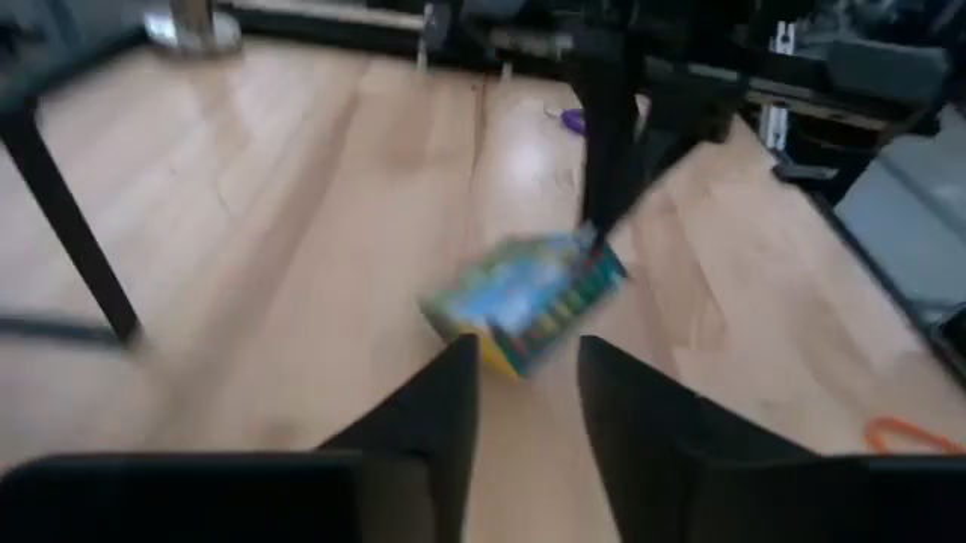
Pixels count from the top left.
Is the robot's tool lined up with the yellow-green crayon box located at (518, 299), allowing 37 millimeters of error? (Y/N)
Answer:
Y.
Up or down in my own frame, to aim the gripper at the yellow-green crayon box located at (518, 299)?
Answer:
Move down.
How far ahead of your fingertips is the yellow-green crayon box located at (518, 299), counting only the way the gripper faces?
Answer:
Estimated 9.6 centimeters.
